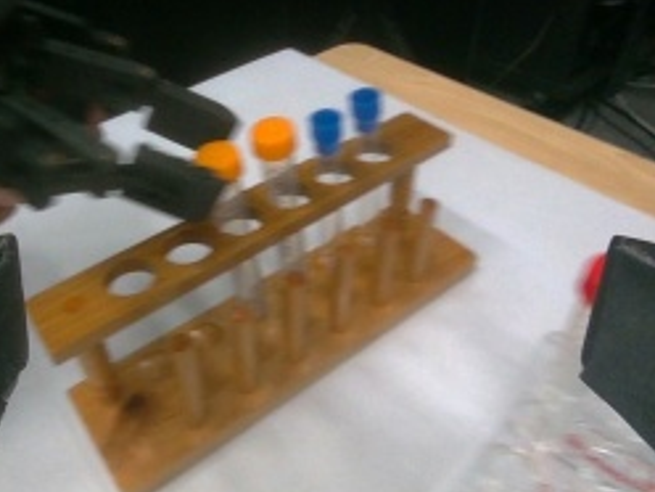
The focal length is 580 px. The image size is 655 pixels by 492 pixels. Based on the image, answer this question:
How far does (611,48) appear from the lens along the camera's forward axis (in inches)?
62.38

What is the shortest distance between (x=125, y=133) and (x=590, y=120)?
1522mm

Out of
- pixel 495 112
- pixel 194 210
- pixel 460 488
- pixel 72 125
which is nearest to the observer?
pixel 72 125

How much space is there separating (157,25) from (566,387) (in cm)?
118.1

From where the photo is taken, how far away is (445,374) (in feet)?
1.04

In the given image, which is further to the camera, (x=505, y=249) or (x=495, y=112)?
(x=495, y=112)

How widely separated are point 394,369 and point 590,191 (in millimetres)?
219

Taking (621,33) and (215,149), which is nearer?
(215,149)

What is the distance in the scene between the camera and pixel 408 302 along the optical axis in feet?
1.09

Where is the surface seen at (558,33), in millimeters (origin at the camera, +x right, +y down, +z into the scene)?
(566, -530, 1497)

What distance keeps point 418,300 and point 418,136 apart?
9.3 cm

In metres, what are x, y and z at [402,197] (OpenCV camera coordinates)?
(0.044, -0.030, 0.359)

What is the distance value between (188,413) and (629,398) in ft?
0.70

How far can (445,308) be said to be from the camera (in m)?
0.35

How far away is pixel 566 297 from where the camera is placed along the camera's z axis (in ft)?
1.19

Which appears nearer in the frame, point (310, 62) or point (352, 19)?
point (310, 62)

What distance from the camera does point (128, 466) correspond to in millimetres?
253

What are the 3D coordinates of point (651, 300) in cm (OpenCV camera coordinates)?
(4.1, 0.7, 8.1)

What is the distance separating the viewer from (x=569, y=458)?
8.35 inches

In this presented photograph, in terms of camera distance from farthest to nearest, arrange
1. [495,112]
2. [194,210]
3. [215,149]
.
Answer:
[495,112], [215,149], [194,210]

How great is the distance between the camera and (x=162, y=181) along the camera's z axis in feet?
0.69

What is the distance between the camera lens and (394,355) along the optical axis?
1.068 feet

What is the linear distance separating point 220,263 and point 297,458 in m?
0.10
